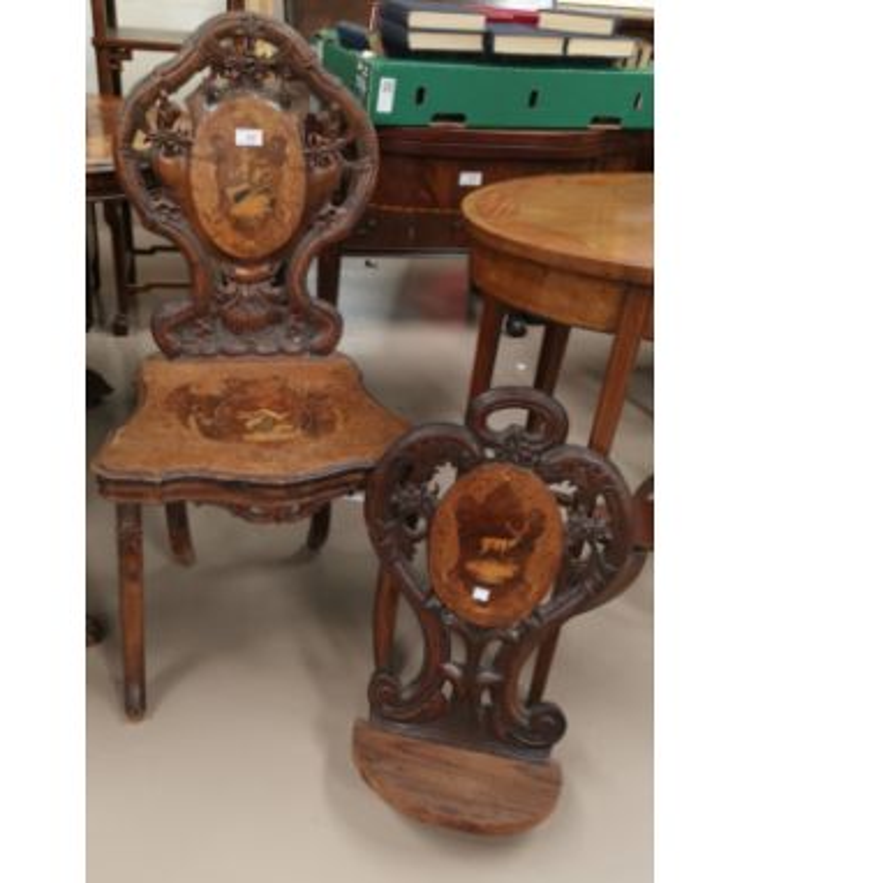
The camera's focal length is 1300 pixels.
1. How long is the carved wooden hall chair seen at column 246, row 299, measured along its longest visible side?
roughly 0.91m
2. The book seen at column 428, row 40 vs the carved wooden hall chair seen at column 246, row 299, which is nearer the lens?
the carved wooden hall chair
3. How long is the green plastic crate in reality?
roughly 0.57m
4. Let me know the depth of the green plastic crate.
roughly 2.23m
